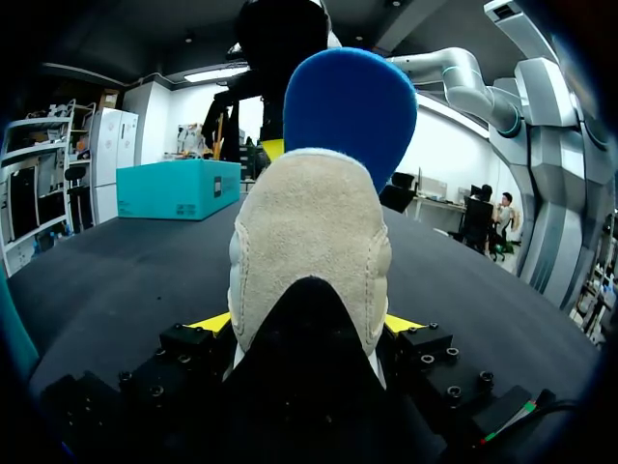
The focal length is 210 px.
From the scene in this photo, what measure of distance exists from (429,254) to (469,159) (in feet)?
14.538

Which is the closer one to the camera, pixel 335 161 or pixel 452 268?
pixel 335 161

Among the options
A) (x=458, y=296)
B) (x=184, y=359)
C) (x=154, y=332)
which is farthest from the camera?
(x=458, y=296)

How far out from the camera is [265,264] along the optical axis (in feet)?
0.250

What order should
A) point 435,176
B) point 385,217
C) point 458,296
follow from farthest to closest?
point 435,176
point 385,217
point 458,296

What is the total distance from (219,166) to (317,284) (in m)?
0.531

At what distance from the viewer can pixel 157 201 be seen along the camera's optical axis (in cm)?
39.0

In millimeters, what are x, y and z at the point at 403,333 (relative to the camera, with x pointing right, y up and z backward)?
(41, -41, -74)

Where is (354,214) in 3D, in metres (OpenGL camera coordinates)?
(0.019, 0.009, -0.078)

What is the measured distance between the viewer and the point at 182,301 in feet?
0.520

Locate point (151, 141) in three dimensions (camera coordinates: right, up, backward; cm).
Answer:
(-259.4, 158.0, -237.1)

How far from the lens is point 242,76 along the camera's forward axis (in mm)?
128

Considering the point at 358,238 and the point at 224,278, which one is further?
the point at 224,278

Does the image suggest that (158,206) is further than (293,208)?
Yes

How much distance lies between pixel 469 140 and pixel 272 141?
4750 mm

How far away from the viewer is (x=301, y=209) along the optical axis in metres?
0.078

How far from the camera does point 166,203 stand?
395 millimetres

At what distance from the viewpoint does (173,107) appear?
2543 mm

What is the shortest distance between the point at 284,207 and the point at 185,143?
373.6 centimetres

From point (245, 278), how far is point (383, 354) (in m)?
0.072

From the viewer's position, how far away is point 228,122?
206.8 cm

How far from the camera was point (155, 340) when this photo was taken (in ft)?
0.346

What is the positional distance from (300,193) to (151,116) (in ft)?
12.721
